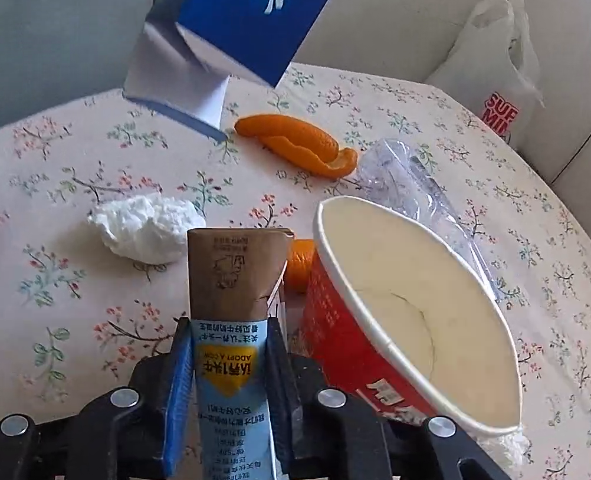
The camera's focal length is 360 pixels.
### How far away from the viewer does pixel [100, 108] sit?
(A) 145 millimeters (B) 73 millimeters (C) 289 millimeters (D) 36 millimeters
C

### depth from camera for pixel [277, 46]
(A) 211 millimeters (B) 348 millimeters (C) 128 millimeters (D) 574 millimeters
C

### Pixel [100, 108] and pixel [237, 16]: distance?
(A) 242 millimeters (B) 380 millimeters (C) 154 millimeters
A

### Pixel [508, 96] and pixel [394, 7]: which one is nearer to the camera?
(A) pixel [508, 96] (B) pixel [394, 7]
B

### What's the z-distance of pixel [44, 155] from the camera?
(A) 1094 millimeters (B) 516 millimeters (C) 244 millimeters
C

### Pixel [237, 16] — depth?
(A) 113 millimeters (B) 245 millimeters
A

### distance camera pixel [276, 177]
(A) 768 millimeters (B) 295 millimeters (C) 1239 millimeters (D) 476 millimeters
B

